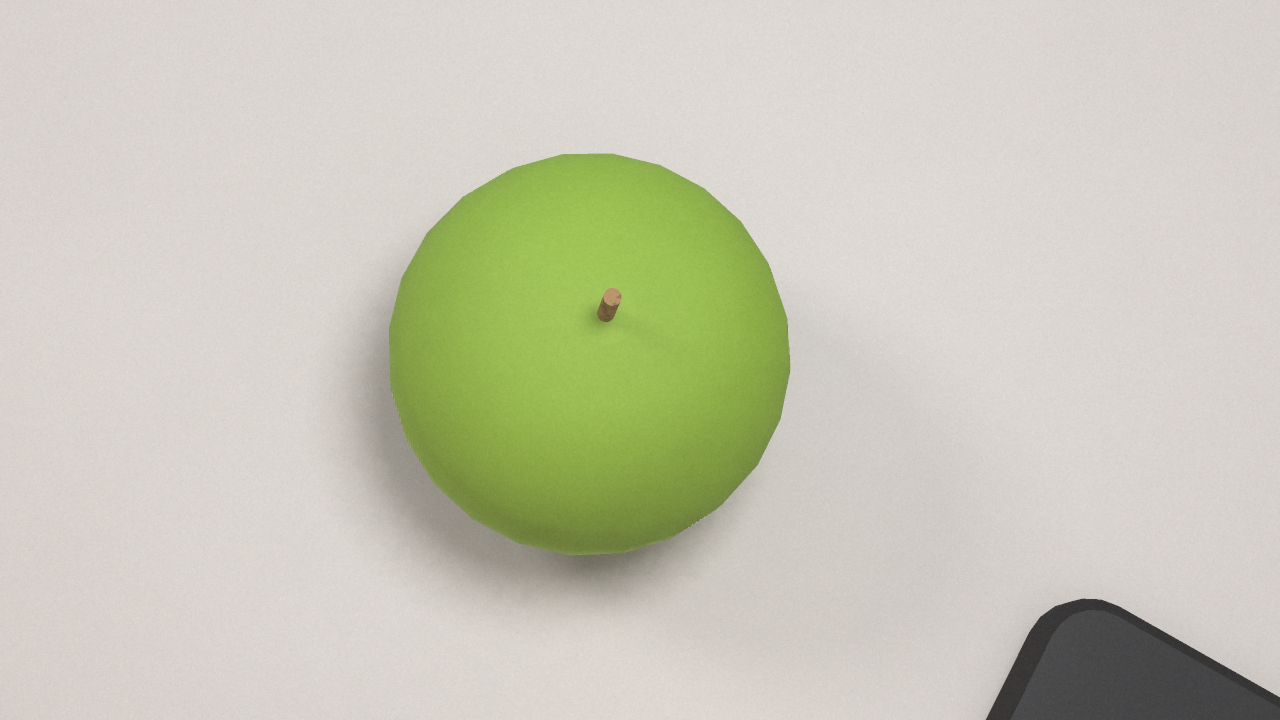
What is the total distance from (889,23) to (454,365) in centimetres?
11.7

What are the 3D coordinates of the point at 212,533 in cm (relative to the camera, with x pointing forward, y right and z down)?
(31.9, -7.0, 2.8)

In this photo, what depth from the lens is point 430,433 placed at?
0.285 m

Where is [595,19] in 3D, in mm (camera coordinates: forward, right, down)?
(344, -8, -60)

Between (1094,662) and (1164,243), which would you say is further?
(1164,243)

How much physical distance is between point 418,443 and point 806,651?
79 mm

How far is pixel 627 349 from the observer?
0.900 feet

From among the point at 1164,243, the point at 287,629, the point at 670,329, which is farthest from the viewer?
the point at 1164,243

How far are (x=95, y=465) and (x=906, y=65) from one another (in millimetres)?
156

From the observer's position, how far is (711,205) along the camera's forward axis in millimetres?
292

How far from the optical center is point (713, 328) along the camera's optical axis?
11.00 inches

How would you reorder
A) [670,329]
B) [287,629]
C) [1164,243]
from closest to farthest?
[670,329], [287,629], [1164,243]

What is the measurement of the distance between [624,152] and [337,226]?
0.168ft

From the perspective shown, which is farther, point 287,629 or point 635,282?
point 287,629

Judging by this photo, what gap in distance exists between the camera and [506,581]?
1.059 ft

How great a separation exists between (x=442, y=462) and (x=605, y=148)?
7.8cm

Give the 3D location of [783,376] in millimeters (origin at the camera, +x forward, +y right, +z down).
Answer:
(294, 22, 2)

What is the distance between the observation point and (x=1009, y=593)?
1.087ft

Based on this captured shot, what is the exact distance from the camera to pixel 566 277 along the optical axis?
10.86 inches

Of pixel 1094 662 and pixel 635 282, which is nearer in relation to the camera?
pixel 635 282

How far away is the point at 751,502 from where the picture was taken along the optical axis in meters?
0.330

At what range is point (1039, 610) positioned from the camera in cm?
33.1
